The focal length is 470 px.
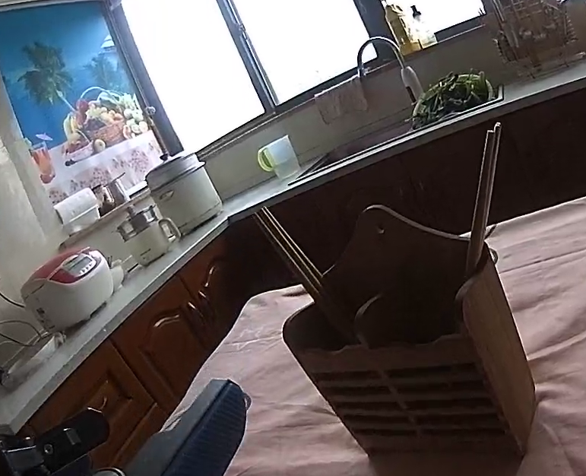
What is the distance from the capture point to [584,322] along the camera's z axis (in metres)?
0.35

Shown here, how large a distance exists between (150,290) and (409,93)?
1.19 m

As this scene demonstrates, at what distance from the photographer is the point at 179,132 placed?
266.9 cm

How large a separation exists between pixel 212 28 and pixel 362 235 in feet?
7.67

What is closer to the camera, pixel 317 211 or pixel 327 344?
pixel 327 344

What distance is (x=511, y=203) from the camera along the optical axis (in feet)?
4.41

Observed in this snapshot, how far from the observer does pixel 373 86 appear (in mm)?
1891

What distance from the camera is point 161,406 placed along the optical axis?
1.29m

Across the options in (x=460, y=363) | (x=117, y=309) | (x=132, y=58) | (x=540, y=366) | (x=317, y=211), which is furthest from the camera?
(x=132, y=58)

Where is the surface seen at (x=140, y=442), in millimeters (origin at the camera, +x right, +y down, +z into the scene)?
(-461, 552, 1185)

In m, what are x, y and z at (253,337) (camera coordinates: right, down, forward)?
(-0.065, 0.152, 0.718)

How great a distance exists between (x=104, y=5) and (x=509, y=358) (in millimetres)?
2936

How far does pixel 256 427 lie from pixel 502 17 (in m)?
1.57

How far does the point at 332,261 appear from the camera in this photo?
1.69m

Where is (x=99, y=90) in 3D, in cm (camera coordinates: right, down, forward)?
(-109.2, -76.9, 230.4)

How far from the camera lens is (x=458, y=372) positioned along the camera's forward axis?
26.7cm

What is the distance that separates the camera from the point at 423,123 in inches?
60.97

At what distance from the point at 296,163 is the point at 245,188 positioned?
0.46 m

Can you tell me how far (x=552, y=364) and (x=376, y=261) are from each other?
0.17 metres

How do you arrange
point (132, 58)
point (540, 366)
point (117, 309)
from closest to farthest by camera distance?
point (540, 366) → point (117, 309) → point (132, 58)

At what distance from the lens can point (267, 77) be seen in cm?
233.0

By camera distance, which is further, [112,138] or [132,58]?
[132,58]

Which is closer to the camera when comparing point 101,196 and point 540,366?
point 540,366
